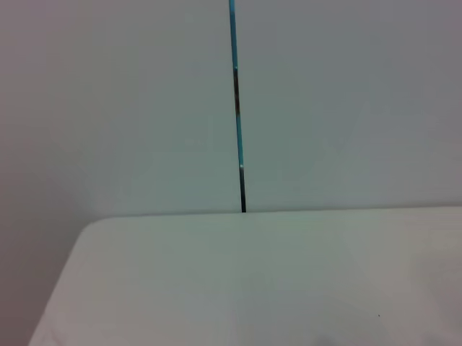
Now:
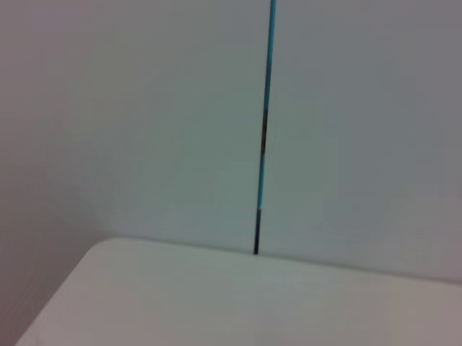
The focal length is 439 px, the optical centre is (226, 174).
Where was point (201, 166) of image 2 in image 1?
[180, 136]
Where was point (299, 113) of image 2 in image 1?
[269, 70]
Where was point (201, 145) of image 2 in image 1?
[177, 116]
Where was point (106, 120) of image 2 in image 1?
[75, 104]
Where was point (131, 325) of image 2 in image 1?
[141, 299]
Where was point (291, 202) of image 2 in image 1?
[271, 158]
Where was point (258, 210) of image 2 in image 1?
[240, 169]
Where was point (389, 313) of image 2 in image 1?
[376, 246]
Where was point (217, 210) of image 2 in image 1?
[201, 177]
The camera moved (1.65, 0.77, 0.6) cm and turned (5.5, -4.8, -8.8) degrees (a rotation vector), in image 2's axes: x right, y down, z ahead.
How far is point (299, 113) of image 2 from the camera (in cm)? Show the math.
Same point in image 1: (269, 70)
Lens distortion: small
Without the rotation = (269, 70) rotated by (-5.5, 4.8, 8.8) degrees = (318, 123)
Shift in x = 318 - 299 = 19 px
Pixels from centre = 318 - 226 = 92 px
Depth = (focal length × move right - pixels from centre × move ahead) / shift = (439 × 1.65 - 92 × 0.6) / 19 = (724.35 - 55.2) / 19 = 669.15 / 19 = 35.2 cm
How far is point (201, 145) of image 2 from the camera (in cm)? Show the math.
Same point in image 1: (177, 116)
Lens distortion: small
Without the rotation = (177, 116) rotated by (-5.5, 4.8, 8.8) degrees = (220, 155)
Shift in x = 220 - 201 = 19 px
Pixels from centre = 220 - 226 = -6 px
Depth = (focal length × move right - pixels from centre × move ahead) / shift = (439 × 1.65 - (-6) × 0.6) / 19 = (724.35 - (-3.6)) / 19 = 727.95 / 19 = 38.3 cm
